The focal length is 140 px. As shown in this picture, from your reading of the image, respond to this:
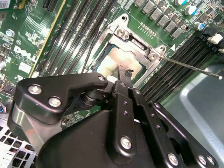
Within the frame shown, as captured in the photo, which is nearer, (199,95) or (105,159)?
(105,159)

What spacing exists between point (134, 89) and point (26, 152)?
0.22m

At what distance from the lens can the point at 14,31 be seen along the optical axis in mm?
149

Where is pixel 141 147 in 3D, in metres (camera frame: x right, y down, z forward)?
(0.016, 0.034, 0.073)

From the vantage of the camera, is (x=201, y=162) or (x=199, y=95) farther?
(x=199, y=95)

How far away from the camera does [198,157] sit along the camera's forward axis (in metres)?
0.08

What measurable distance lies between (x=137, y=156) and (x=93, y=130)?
2.5cm

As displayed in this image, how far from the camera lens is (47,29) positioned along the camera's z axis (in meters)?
0.15

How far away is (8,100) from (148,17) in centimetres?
21.6

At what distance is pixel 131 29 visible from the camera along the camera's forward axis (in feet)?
0.49

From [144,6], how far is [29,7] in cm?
11.4

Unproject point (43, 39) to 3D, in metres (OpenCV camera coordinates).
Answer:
(-0.076, -0.049, 0.153)

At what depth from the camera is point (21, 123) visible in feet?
0.22

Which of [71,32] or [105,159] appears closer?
[105,159]

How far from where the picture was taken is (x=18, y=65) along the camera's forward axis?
0.17 metres

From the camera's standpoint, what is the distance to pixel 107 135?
6.9cm

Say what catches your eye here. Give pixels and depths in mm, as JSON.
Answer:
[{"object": "thin silver lever rod", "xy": [192, 67], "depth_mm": 116}]

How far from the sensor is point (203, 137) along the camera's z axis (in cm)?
13.6
